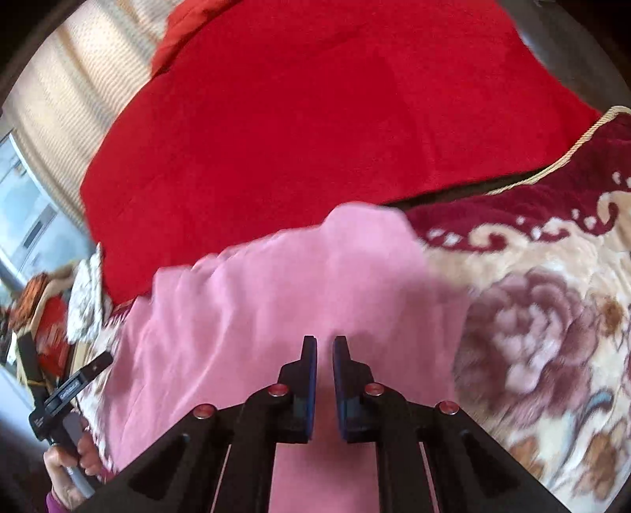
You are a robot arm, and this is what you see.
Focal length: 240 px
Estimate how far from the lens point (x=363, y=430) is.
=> About 6.4 centimeters.
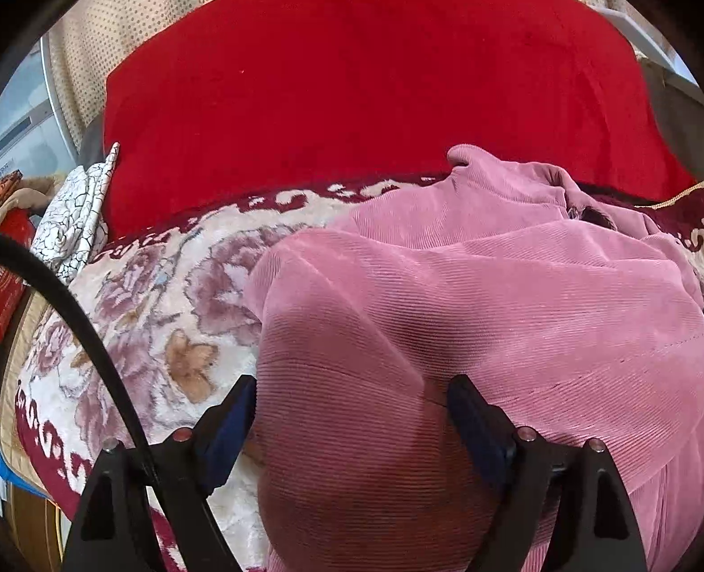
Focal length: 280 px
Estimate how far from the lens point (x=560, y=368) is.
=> About 8.9 centimeters.
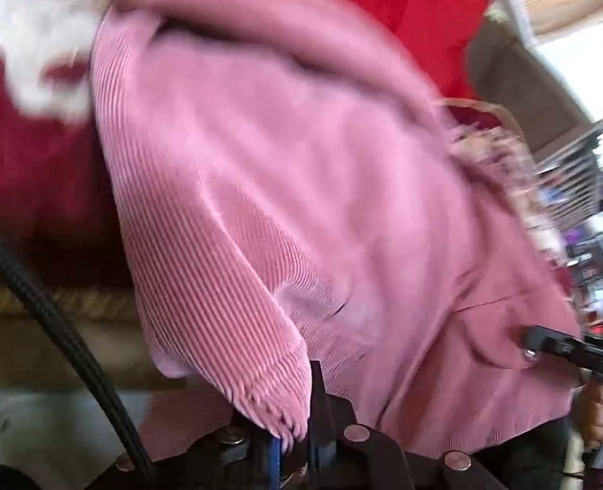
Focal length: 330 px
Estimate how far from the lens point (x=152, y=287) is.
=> About 8.2 centimeters.
